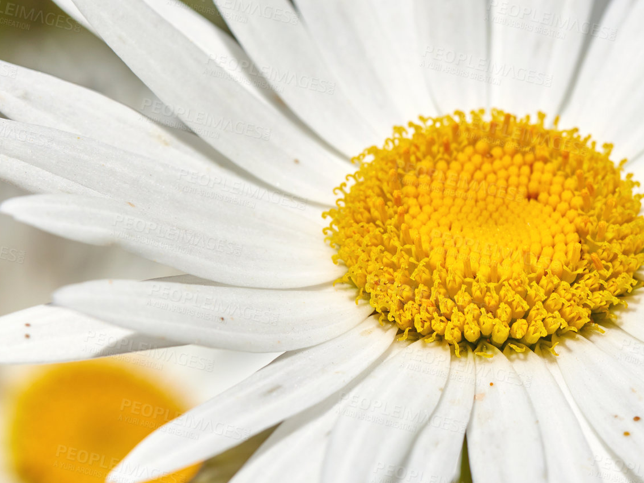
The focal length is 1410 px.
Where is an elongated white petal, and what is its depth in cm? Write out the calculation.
Position in the image: (180, 240)
Edge pixels: (2, 204), (339, 276)
Span in the image = sqrt((339 - 2)^2 + (276 - 204)^2) = 345 px
Real span ≈ 2.3 cm
Depth = focal length * real span / span in the image = 1410 * 2.3 / 345 = 9.4 cm
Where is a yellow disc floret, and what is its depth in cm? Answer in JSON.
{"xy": [489, 229], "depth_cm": 10.5}
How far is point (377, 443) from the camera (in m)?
0.084
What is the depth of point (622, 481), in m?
0.088
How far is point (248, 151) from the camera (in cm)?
10.8
